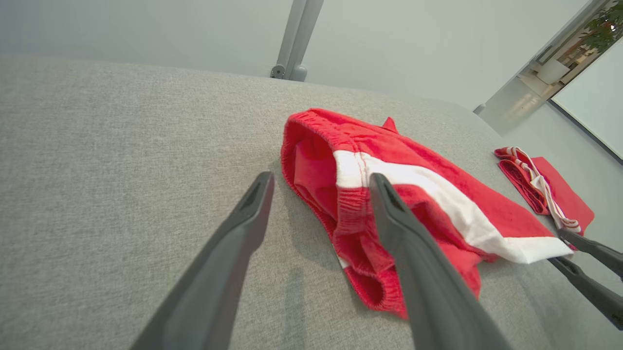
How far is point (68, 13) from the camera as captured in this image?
0.39 metres

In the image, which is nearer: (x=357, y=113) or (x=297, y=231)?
(x=297, y=231)

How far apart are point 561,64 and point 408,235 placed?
4385mm

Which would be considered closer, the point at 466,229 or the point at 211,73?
the point at 466,229

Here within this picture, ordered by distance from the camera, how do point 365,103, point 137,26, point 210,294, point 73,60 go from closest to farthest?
point 210,294, point 73,60, point 365,103, point 137,26

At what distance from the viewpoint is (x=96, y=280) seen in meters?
0.13

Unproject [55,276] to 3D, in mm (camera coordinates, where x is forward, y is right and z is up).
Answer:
(120, -141, -61)

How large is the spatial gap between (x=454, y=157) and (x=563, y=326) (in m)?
0.24

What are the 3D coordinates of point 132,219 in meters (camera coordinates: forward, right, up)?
(0.152, -0.119, -0.036)

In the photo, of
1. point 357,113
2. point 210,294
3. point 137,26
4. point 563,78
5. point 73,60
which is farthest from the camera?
point 563,78

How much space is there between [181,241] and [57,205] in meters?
0.08

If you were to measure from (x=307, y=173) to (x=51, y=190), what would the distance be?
6.72 inches

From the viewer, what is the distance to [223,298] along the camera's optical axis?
6.1 cm

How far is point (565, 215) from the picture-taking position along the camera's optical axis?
357 millimetres

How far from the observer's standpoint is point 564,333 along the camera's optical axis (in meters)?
0.24

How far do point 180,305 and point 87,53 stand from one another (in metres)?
0.64

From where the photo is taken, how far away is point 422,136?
1.209ft

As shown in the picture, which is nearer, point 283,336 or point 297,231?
point 283,336

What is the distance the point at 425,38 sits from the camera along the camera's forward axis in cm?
72.0

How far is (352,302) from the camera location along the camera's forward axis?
171 millimetres

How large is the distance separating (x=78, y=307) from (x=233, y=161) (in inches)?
5.30

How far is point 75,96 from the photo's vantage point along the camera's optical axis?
198mm

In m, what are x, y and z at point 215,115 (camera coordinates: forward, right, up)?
(0.242, -0.100, 0.052)
